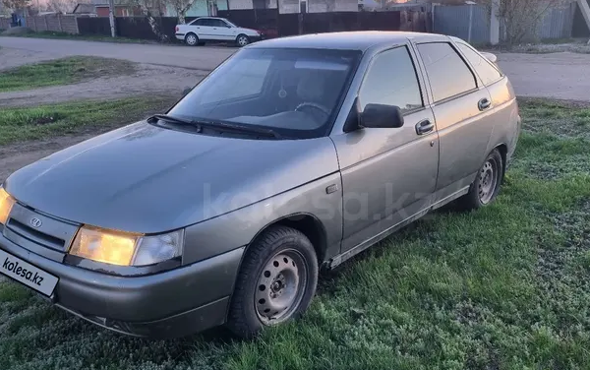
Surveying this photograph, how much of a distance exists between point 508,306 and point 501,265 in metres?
0.61

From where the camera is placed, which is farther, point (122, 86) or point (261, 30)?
point (261, 30)

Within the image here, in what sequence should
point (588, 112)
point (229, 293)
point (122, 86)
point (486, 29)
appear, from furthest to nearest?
point (486, 29) > point (122, 86) > point (588, 112) > point (229, 293)

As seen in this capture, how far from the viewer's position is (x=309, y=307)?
138 inches

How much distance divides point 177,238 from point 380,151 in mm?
1611

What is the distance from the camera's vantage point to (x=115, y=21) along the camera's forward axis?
4157cm

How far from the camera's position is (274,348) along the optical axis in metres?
2.99

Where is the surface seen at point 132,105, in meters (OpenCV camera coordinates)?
(-3.27, -1.59, 11.49)

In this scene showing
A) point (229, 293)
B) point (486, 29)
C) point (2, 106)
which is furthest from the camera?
point (486, 29)

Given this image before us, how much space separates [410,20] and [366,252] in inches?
1102

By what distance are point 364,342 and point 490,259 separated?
1.45 m

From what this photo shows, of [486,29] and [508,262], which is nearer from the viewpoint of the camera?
[508,262]

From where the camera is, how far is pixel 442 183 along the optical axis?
14.6ft

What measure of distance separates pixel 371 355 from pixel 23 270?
1888 millimetres

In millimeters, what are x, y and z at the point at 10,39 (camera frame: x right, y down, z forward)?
(-21169, -10780, 43133)

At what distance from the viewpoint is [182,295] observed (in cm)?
274

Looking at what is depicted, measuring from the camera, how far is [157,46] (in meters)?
31.7

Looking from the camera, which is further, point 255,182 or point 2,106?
point 2,106

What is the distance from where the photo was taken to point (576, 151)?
692cm

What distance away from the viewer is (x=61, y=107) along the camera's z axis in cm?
1128

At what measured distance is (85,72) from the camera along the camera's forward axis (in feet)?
63.6

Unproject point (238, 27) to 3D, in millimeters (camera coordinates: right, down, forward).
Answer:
(-3077, -8637, 31168)

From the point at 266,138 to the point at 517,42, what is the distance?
81.4ft
